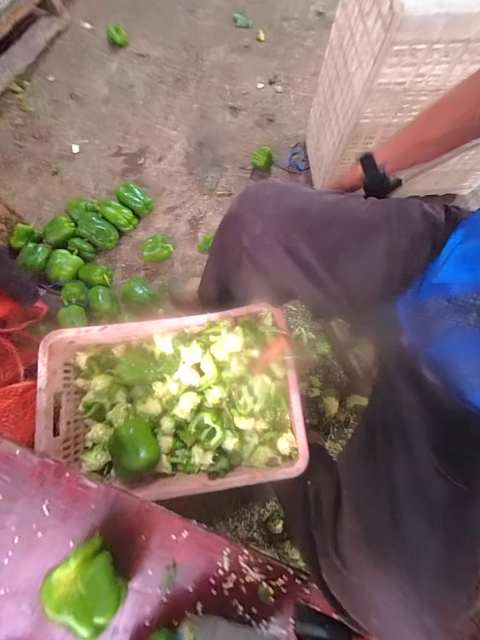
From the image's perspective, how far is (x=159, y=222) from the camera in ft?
3.02

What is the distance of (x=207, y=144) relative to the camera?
1023mm

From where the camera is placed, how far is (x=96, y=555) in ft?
1.09

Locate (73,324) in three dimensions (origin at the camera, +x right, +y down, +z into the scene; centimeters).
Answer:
(-51.1, 1.4, 74.9)

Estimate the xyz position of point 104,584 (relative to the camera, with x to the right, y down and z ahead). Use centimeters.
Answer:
(-17.2, 33.6, 31.1)

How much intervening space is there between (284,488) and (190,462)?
0.20 metres

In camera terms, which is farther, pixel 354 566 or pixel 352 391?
pixel 352 391

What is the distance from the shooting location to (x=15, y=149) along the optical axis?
1.02 m

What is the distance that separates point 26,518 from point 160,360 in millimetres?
323

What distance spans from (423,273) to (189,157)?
3.331 feet

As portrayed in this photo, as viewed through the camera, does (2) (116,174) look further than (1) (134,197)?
Yes

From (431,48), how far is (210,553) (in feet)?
3.34

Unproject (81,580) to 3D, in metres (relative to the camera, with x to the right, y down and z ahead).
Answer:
(-0.201, 0.330, 0.310)

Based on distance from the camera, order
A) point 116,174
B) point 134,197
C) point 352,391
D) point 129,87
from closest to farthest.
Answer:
point 352,391 < point 134,197 < point 116,174 < point 129,87

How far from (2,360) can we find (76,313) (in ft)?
0.68

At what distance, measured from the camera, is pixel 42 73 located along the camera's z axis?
1126 millimetres

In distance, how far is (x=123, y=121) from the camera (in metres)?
1.08

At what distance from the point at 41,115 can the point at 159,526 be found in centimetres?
159.4

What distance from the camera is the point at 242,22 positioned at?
4.198 ft

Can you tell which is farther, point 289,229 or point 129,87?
point 129,87

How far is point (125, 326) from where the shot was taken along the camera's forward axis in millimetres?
541

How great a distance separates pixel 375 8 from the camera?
0.51m

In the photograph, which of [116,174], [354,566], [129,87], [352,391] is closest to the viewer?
[354,566]
